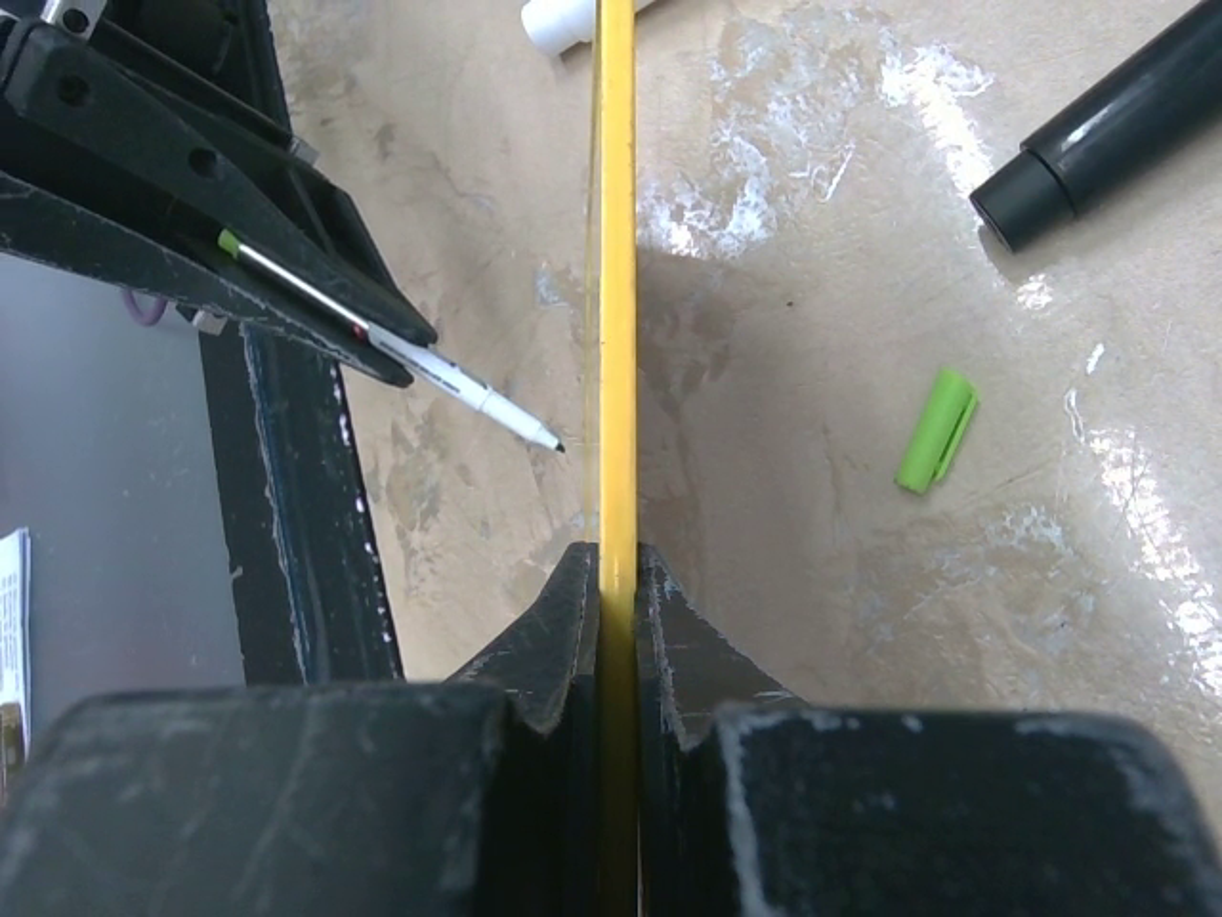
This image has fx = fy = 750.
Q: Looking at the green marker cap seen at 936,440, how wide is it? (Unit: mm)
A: 15 mm.
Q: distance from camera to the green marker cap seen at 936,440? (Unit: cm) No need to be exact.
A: 25 cm.
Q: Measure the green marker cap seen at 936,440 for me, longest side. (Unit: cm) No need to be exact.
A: 4 cm.
